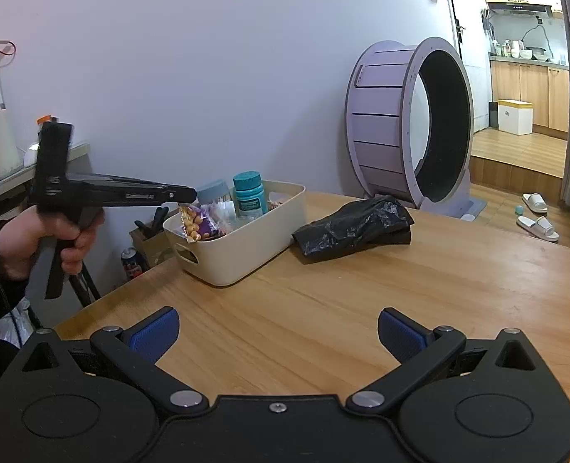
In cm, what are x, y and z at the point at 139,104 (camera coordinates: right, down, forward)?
(-43.1, -38.2, 79.7)

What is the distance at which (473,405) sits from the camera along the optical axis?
0.047 metres

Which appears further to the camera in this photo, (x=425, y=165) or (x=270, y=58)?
(x=425, y=165)

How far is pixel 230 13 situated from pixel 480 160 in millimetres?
1733

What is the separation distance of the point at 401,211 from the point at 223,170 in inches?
30.64

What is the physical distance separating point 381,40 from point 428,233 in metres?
1.361

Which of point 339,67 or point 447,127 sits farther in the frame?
point 447,127

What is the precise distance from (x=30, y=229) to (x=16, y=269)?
0.053 meters

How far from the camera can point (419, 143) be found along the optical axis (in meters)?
1.572

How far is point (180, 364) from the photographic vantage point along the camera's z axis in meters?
0.270

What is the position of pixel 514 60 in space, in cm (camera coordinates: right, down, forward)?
(231.4, -171.5, 210.2)

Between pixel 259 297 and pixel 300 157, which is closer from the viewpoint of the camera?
pixel 259 297

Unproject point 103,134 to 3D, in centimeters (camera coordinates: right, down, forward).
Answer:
(-52.4, -28.3, 75.9)

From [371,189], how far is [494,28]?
2.901m

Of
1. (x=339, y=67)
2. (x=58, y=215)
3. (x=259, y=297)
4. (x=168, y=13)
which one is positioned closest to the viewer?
(x=58, y=215)

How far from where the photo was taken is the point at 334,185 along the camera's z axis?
139.8 cm

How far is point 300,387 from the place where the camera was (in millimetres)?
232

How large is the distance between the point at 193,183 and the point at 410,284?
2.727ft

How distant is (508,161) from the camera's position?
5.237ft

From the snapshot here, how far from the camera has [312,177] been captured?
1.305m

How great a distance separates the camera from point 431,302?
0.291 m

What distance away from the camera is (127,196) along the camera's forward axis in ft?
0.865

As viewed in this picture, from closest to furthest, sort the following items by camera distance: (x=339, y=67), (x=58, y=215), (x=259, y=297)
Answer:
(x=58, y=215)
(x=259, y=297)
(x=339, y=67)
